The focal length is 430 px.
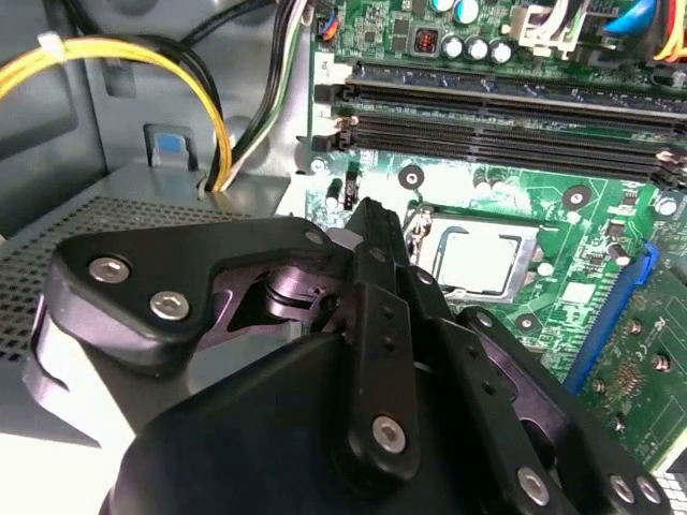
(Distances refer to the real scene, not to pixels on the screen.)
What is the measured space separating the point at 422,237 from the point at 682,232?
0.119m

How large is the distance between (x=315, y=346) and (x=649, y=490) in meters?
0.071

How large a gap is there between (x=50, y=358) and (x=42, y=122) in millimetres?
148

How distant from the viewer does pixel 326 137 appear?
0.173m

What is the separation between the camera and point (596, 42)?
147 mm

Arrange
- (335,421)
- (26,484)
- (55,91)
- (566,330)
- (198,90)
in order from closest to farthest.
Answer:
(335,421) → (26,484) → (198,90) → (55,91) → (566,330)

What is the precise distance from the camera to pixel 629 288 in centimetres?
20.0

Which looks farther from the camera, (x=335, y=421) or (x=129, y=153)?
(x=129, y=153)

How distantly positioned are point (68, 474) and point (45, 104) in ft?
0.502

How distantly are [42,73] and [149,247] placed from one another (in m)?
0.146

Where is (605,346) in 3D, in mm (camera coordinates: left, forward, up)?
(-137, 218, -47)

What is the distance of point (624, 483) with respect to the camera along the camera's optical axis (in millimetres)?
80

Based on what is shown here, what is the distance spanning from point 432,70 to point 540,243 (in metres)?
0.101

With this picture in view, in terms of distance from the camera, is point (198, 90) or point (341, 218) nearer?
point (198, 90)

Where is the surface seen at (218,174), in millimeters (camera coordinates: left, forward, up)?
(54, 185, 35)

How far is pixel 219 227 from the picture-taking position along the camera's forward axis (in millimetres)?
96

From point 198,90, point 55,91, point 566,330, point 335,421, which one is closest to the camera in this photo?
point 335,421

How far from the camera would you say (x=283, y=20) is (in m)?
0.165

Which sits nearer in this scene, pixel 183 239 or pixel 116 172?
pixel 183 239

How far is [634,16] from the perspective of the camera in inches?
5.05

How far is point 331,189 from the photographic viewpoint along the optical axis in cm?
20.2

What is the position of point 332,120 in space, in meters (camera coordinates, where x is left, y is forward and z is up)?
(0.004, 0.171, 0.054)

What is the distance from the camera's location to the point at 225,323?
101 millimetres
